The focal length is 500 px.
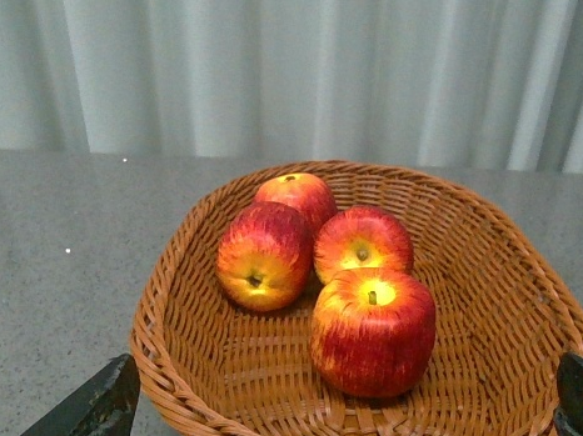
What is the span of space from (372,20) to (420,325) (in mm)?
479

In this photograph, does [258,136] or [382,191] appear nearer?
[382,191]

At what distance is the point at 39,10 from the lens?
66.5 centimetres

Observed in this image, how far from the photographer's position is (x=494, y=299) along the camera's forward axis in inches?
12.68

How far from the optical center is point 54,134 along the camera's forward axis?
2.411ft

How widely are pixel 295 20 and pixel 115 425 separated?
614mm

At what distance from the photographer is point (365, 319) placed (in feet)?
0.798

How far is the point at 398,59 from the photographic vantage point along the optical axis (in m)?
0.650

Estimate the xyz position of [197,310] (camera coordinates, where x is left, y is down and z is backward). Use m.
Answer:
(0.059, 0.058, -0.307)

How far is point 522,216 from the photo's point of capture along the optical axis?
527 mm

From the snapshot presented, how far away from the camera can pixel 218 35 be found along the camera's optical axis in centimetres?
62.8

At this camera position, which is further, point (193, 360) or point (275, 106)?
point (275, 106)

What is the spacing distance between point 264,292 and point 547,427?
18.7 cm

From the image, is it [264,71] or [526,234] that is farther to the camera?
[264,71]

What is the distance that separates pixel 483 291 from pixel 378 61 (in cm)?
40.1

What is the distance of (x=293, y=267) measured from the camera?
12.69 inches

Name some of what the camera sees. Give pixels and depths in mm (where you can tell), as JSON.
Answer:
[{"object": "apple basket", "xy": [272, 430]}, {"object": "apples", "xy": [373, 331], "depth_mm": 240}]

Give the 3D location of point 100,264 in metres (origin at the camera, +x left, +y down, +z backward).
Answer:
(0.163, 0.040, -0.425)
